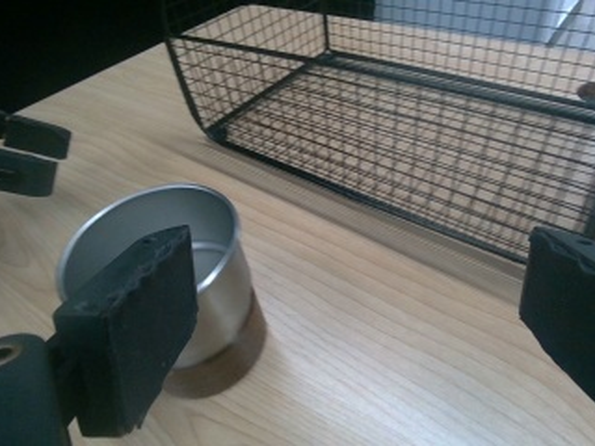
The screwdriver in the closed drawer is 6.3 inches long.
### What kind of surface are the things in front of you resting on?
They are resting on a light surface with a wood grain.

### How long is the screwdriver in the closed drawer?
The screwdriver is 6.3 inches long.

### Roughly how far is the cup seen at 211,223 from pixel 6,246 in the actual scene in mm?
209

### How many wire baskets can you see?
I can see one wire basket.

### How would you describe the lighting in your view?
Somewhat dim and uneven

